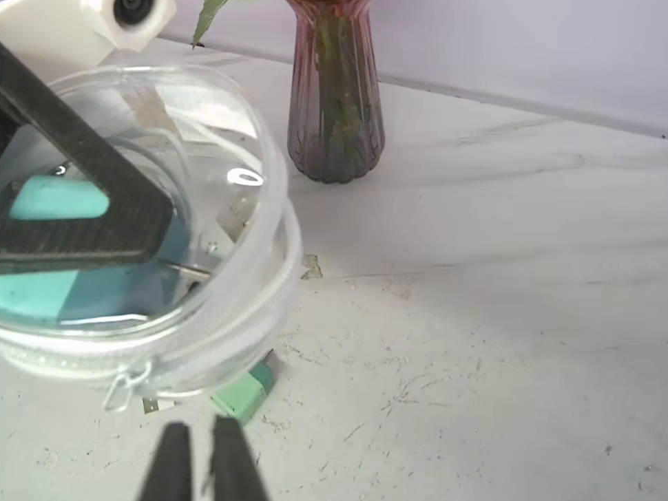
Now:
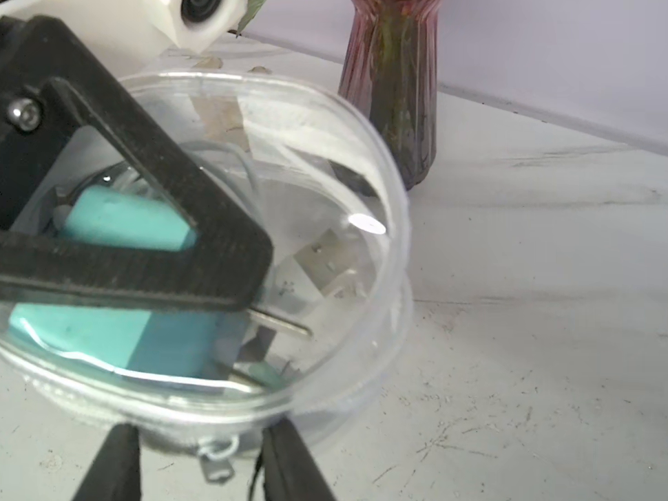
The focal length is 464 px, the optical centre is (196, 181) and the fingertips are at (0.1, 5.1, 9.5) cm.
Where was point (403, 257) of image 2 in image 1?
[282, 196]
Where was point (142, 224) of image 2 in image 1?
[70, 201]
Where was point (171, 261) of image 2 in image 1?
[88, 225]
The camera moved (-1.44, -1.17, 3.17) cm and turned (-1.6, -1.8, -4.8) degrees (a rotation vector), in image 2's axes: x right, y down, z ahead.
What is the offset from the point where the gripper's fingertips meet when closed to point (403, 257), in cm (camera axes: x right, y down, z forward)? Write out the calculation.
Same point in image 1: (282, 196)
Lens distortion: small
With the camera's turn undone = (282, 196) rotated by (1.6, 1.8, 4.8) degrees = (296, 191)
Parallax in x = 296 - 403 = -107 px
Pixels from centre = 296 - 196 = 100 px
Depth = (focal length · move right - pixels from centre · move ahead) / parallax = (464 · (-1.44) - 100 · 3.17) / (-107) = (-668.16 - 317) / (-107) = -985.16 / (-107) = 9.2 cm
Right of the camera = (x - centre x) · depth / focal length = (403 - 196) · 9.2 / 464 = 4.1 cm
Down from the camera = (y - centre y) · depth / focal length = (257 - 181) · 9.2 / 464 = 1.5 cm
Offset = (right, down, depth) - fingertips = (4.1, 1.5, 9.2) - (0.1, 5.1, 9.5) = (4.0, -3.6, -0.3) cm
If I closed now, would that point be between the fingertips? no
